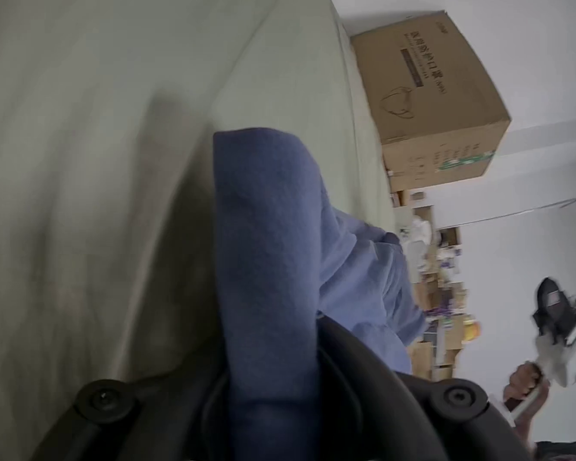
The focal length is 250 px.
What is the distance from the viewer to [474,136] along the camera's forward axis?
0.633 metres

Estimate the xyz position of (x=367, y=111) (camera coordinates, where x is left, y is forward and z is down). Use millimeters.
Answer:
(-239, 641, -346)

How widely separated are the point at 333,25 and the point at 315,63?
381 mm

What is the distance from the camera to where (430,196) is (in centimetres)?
264.9

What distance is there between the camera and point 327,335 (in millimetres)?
80

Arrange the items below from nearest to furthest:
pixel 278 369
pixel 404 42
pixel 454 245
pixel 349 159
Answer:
pixel 278 369 → pixel 349 159 → pixel 404 42 → pixel 454 245

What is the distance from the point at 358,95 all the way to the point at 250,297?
0.592 meters

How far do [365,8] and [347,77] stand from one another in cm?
70.3

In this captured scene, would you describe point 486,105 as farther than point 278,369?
Yes

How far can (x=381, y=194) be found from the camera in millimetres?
542

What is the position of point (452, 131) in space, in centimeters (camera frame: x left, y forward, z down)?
(-53.4, 62.8, -29.8)

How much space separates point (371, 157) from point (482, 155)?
68.6cm

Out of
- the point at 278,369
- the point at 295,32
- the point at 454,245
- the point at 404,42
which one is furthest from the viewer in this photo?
the point at 454,245

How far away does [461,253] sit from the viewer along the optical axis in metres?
2.467

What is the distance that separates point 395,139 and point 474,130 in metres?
0.285

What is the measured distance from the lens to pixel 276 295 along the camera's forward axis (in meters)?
0.073

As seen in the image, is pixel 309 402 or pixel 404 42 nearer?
pixel 309 402

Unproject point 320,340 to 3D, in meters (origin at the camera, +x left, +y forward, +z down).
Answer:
(-0.012, 0.080, 0.039)

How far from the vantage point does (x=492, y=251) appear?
2256mm

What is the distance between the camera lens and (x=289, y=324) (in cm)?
7.2

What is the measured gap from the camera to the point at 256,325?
0.071 metres

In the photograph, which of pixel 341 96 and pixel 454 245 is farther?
pixel 454 245

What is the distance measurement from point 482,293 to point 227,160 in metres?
3.270
